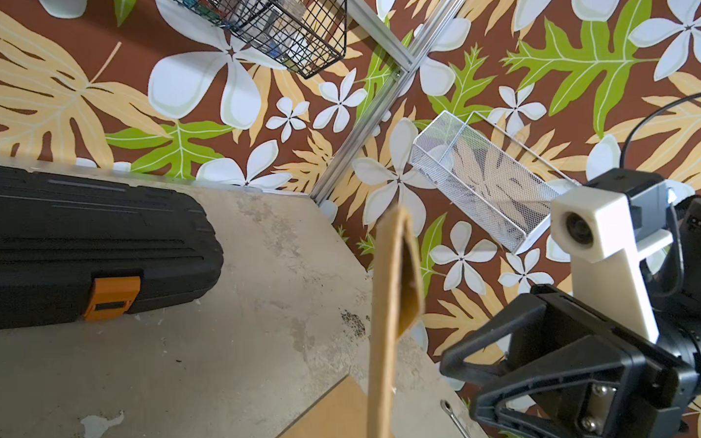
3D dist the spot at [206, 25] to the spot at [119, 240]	30.5 centimeters
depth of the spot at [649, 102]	51.4 centimeters
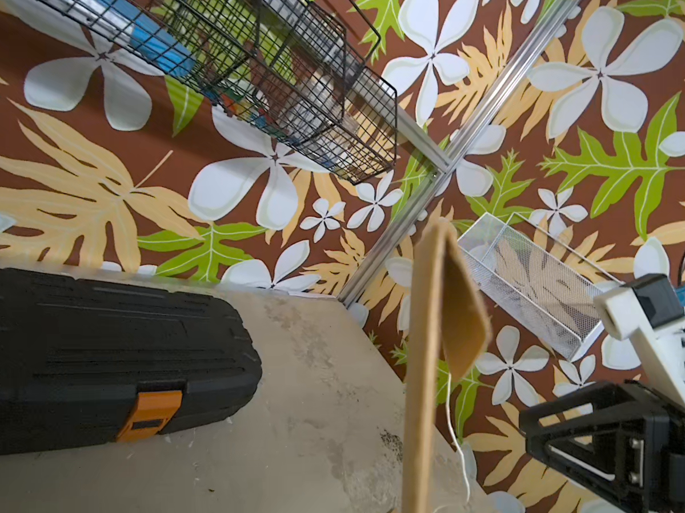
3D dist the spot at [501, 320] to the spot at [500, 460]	24.8 centimeters
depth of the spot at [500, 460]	67.9 centimeters
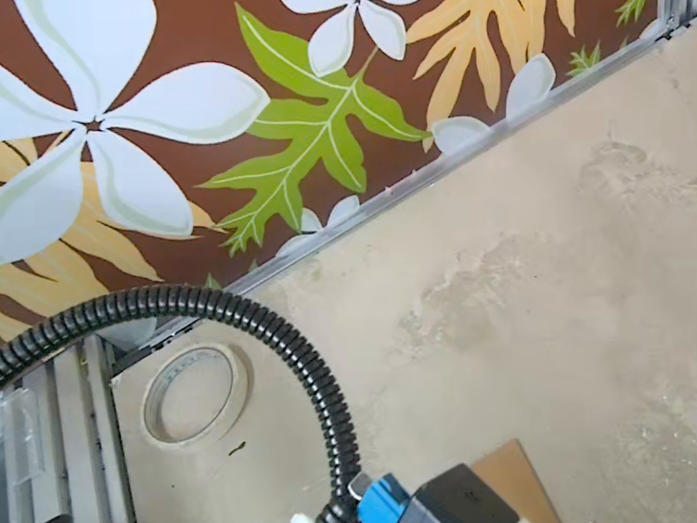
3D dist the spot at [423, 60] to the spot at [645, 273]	29.7 centimeters
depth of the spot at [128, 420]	63.6 centimeters
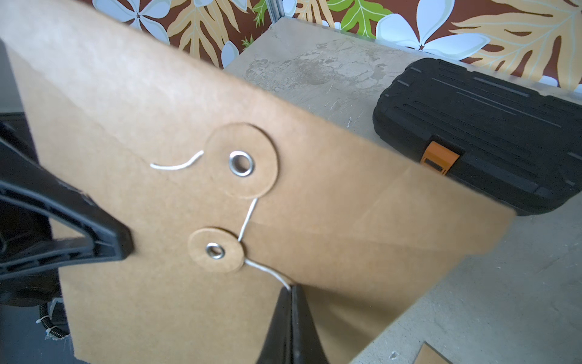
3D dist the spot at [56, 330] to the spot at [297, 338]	55.8 centimeters
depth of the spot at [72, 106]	7.0 centimeters
